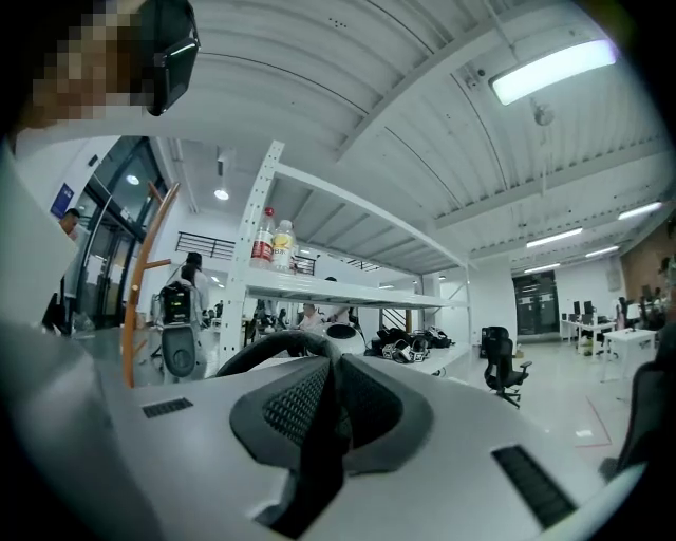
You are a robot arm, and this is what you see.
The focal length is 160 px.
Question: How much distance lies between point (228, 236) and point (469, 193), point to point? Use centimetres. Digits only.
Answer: 637.1

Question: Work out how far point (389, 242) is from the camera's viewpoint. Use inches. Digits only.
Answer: 41.6

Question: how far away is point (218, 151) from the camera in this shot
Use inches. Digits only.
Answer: 100.5

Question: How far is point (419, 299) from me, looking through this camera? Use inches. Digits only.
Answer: 31.5

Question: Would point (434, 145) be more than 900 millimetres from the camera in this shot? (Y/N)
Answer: Y.

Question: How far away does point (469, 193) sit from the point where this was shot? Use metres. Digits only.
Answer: 1.623

